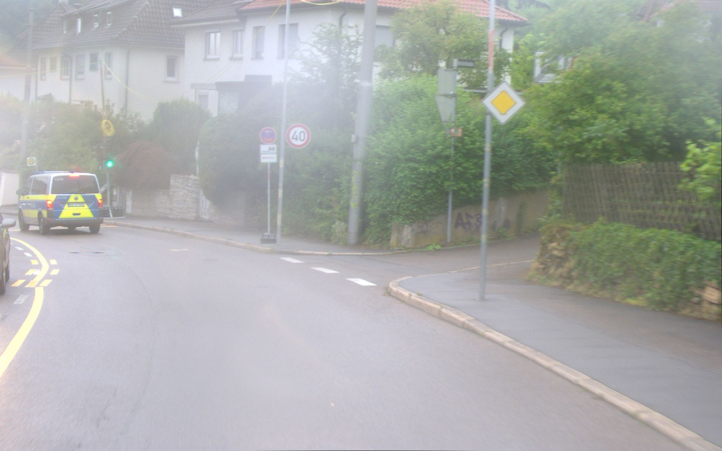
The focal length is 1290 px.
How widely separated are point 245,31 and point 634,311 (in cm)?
4312

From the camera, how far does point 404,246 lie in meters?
29.4

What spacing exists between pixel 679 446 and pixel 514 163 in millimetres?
22128

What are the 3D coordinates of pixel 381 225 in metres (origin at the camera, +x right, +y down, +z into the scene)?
(0.56, 0.11, 31.50)

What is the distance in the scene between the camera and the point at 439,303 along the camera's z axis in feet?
54.1

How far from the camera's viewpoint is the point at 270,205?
40945mm

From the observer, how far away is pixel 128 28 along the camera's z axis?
229 feet

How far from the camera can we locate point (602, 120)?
1974 centimetres

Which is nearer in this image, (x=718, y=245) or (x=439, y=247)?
(x=718, y=245)

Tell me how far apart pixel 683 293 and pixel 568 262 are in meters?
4.39

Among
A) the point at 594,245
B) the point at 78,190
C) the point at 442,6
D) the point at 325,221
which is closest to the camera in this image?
the point at 594,245

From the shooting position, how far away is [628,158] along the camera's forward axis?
19629 millimetres

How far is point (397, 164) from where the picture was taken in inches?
1169

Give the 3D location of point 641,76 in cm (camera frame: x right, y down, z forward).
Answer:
(451, -229, 2055)

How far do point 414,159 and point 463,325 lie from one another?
48.1 feet

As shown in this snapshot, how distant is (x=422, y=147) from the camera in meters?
29.4

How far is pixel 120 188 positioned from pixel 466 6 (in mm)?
15138

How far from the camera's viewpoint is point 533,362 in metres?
11.8

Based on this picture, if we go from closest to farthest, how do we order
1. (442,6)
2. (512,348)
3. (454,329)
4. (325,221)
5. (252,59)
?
(512,348) < (454,329) < (325,221) < (442,6) < (252,59)

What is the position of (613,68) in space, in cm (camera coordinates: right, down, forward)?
(408, -243, 2065)

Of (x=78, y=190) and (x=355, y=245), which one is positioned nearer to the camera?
(x=355, y=245)

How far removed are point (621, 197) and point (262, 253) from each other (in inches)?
491

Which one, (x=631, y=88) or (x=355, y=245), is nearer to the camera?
(x=631, y=88)
